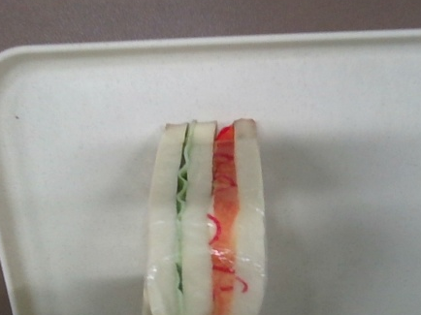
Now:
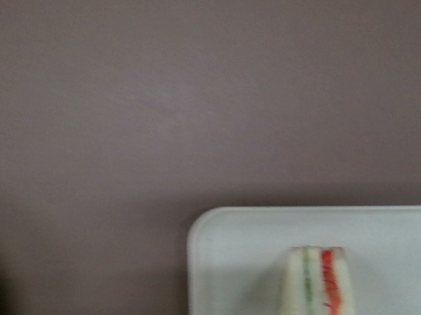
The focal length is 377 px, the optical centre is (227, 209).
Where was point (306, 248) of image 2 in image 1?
[189, 125]
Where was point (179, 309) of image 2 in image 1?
out of view
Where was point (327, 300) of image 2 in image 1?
[213, 211]
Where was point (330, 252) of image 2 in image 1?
[231, 128]
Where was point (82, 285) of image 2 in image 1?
out of view
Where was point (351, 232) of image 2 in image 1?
[271, 92]
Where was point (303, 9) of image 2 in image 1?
out of view
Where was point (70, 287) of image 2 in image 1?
out of view
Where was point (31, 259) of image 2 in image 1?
out of view
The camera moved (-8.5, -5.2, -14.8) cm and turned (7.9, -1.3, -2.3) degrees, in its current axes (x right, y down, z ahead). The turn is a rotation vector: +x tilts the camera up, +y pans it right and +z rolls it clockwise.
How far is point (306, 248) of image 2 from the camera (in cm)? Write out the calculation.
In image 1: (189, 125)
Lens distortion: small
Without the rotation = (189, 125) rotated by (-7.9, 1.3, 2.3) degrees = (201, 177)
Shift in x = 201 − 306 = -105 px
Pixels from centre = 201 − 227 = -26 px
Depth = (focal length × move right − pixels from centre × move ahead) ÷ shift = (377 × (-8.5) − (-26) × (-14.8)) ÷ (-105) = (-3204.5 − 384.8) ÷ (-105) = -3589.3 ÷ (-105) = 34.2 cm
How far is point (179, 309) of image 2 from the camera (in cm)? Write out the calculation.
In image 1: out of view, so can't triangulate
Depth ≈ 35.4 cm
